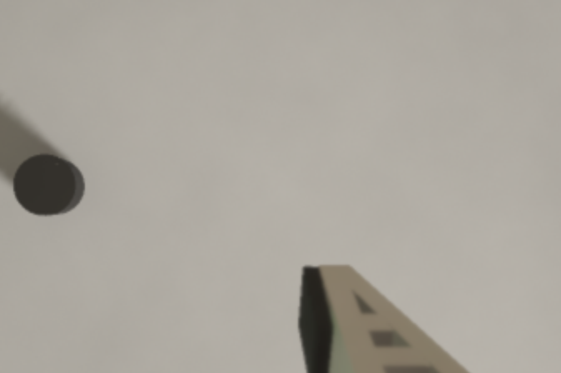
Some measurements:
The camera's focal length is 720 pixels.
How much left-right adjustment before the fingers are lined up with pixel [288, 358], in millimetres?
right: 55 millimetres
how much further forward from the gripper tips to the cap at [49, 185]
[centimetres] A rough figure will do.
13 centimetres
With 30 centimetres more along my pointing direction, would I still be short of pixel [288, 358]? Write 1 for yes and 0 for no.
0
